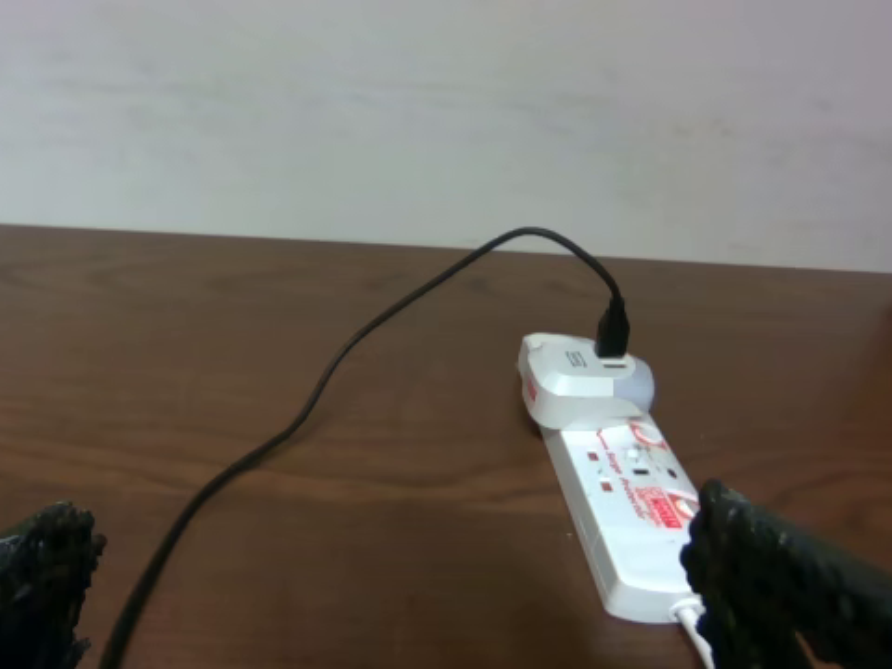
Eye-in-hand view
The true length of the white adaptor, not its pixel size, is 6.2 inches.
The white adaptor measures 2.6 inches across.
